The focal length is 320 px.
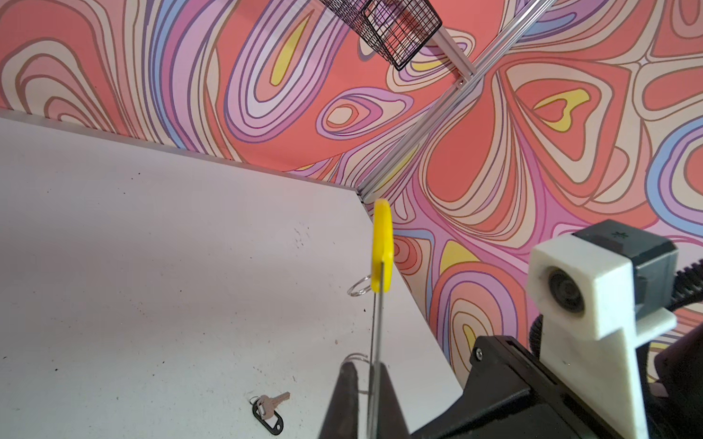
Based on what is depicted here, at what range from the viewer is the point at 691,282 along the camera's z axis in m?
0.136

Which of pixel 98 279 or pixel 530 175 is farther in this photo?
pixel 530 175

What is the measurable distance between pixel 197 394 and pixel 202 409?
0.017m

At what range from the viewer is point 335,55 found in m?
0.635

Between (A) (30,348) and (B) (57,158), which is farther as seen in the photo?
(B) (57,158)

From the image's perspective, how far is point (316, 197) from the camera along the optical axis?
0.814 metres

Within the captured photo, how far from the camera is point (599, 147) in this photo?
0.647 m

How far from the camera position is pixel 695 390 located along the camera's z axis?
0.516 ft

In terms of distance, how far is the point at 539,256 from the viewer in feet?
0.453

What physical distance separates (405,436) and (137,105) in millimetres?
637

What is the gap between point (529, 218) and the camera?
2.388 feet

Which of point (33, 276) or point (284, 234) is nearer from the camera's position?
point (33, 276)

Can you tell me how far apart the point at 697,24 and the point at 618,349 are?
792mm

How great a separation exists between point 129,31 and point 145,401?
45.6 cm

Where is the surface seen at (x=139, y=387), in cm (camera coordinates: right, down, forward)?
(-22.8, 16.9, 36.0)

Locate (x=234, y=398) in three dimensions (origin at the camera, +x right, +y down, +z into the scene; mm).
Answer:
(-146, 209, 415)

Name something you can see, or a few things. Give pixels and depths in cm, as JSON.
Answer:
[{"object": "black-tagged key", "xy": [271, 412], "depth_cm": 43.1}]

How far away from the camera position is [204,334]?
0.437 m
